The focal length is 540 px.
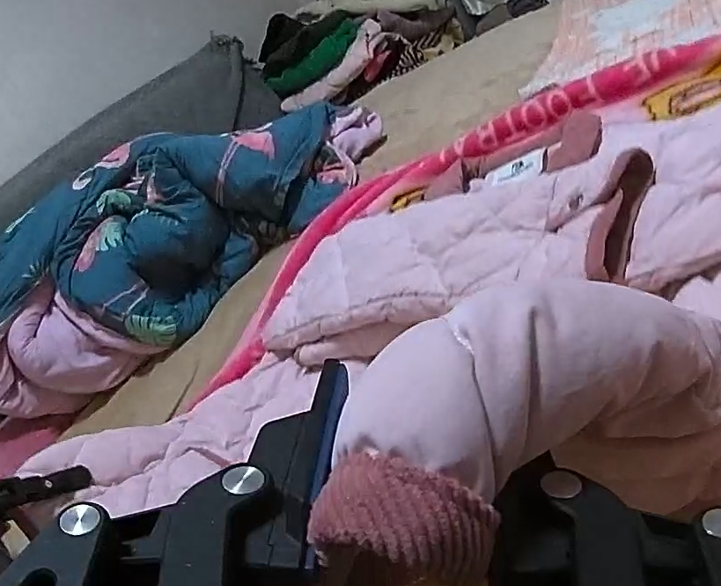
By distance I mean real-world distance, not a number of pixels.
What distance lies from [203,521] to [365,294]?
412 millimetres

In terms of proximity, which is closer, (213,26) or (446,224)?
(446,224)

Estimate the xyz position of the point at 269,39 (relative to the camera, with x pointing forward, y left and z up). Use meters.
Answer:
(2.390, 0.458, 1.219)

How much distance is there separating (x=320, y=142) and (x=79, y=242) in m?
0.607

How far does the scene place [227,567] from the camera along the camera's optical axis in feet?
0.220

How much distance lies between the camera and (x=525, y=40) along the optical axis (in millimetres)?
1286

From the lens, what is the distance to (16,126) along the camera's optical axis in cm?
171.0

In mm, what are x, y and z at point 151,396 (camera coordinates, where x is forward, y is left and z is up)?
(936, 386, -195)

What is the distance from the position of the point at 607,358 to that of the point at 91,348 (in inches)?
45.77

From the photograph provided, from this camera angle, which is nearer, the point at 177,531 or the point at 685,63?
the point at 177,531

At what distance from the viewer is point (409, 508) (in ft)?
0.251

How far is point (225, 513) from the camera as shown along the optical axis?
0.077m

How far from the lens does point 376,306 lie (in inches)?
18.10

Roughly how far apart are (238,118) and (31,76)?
0.936 m

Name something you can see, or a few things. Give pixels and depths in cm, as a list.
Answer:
- jacket (538, 239): 39.9 cm

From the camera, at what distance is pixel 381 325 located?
47.0 cm

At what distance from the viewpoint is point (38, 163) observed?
168.0 cm

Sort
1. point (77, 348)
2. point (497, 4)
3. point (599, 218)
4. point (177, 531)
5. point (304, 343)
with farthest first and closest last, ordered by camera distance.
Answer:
point (497, 4)
point (77, 348)
point (304, 343)
point (599, 218)
point (177, 531)
